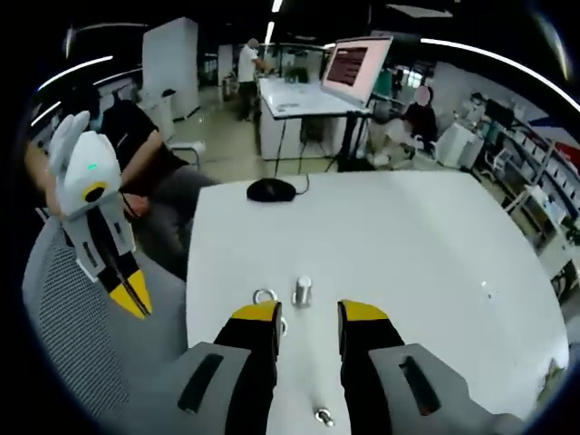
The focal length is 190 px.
deeper of the surface at 201,250 and the surface at 230,221 = surface at 230,221
distance camera to the surface at 456,200 (metres) = 0.523
the surface at 430,182/the surface at 392,304 farther from lens = surface at 430,182
d_depth(the surface at 188,79, the surface at 401,221) (metres) = 2.585
the surface at 230,221–the surface at 401,221 distance (metres) = 0.394
real distance the surface at 188,79 to the surface at 430,182 (metres) = 5.010
